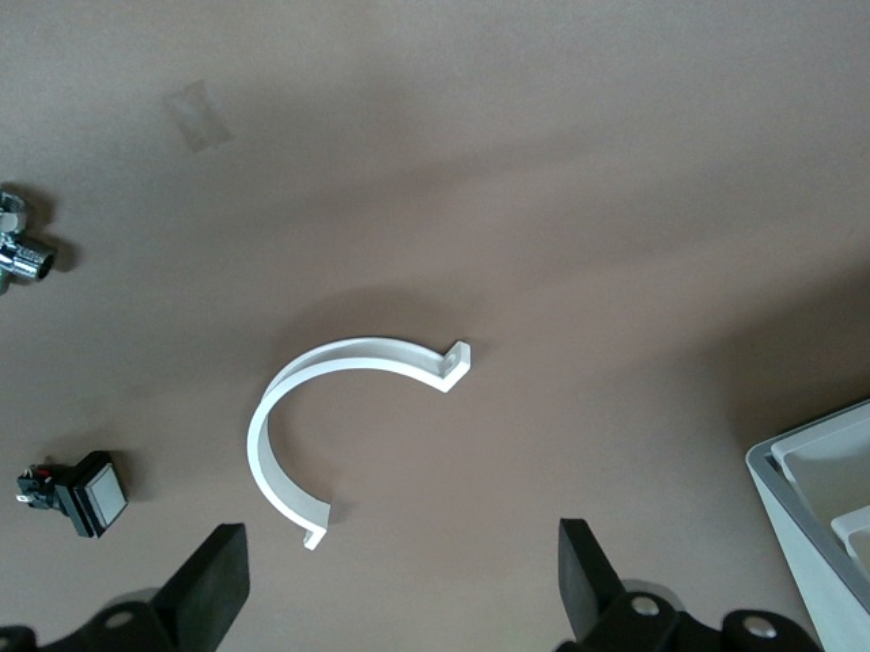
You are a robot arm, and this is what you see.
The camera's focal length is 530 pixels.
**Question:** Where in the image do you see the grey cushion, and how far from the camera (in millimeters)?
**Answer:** This image doesn't seem to have a grey cushion in it.

**Question:** Give a pixel on the white curved clip, and its distance along the optical axis in millimeters.
**Answer:** (258, 440), 343 mm

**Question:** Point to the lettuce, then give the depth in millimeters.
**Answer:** I can't see the lettuce here.

